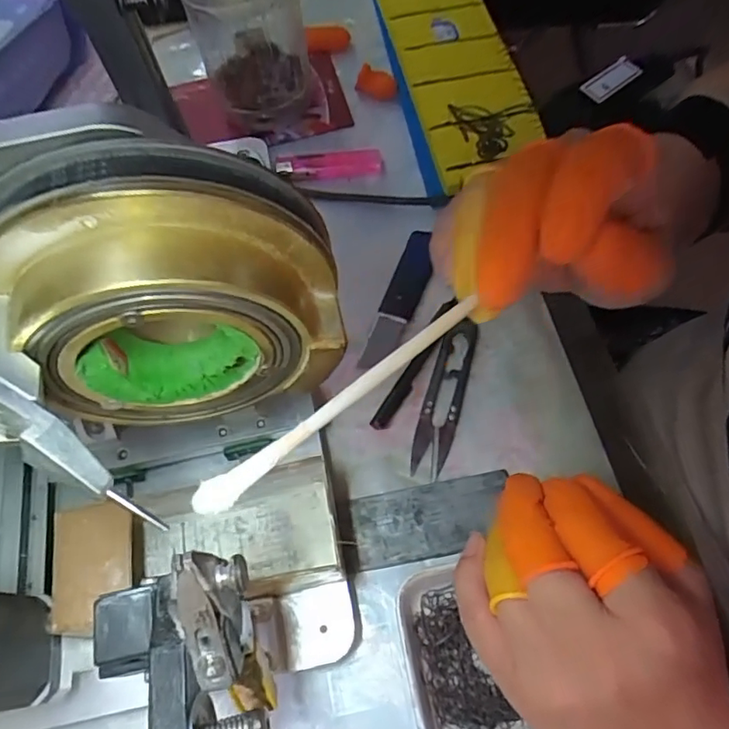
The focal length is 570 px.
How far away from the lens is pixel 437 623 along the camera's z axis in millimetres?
281

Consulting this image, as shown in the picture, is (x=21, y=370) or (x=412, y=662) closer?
(x=21, y=370)

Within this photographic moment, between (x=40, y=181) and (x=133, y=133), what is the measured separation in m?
0.029

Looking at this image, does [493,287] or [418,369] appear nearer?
[493,287]

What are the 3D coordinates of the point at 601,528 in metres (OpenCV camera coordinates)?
(0.078, 0.054, 0.188)

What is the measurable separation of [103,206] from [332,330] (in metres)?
0.084

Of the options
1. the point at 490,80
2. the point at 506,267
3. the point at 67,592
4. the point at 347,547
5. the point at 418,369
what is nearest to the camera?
the point at 506,267

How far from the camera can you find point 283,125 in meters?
0.433

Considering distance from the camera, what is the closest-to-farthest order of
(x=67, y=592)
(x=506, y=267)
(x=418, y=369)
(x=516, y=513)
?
1. (x=506, y=267)
2. (x=516, y=513)
3. (x=67, y=592)
4. (x=418, y=369)

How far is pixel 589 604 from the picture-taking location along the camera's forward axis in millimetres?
179

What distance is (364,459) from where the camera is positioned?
327mm

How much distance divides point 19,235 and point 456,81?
13.96 inches

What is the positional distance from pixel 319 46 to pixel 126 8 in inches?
8.32

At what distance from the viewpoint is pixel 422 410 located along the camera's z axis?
33.4 cm

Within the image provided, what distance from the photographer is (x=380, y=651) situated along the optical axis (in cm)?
28.5

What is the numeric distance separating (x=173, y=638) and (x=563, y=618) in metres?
0.120

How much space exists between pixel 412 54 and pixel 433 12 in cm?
5.3

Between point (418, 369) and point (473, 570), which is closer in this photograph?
point (473, 570)

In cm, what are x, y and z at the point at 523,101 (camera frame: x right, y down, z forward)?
(11.3, -18.7, 40.7)

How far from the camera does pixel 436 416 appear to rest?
0.334m

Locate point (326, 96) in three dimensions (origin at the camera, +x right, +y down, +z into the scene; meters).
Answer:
(-0.030, -0.212, 0.452)

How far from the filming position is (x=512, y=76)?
1.371ft

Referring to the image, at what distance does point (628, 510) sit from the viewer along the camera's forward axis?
21.1 centimetres
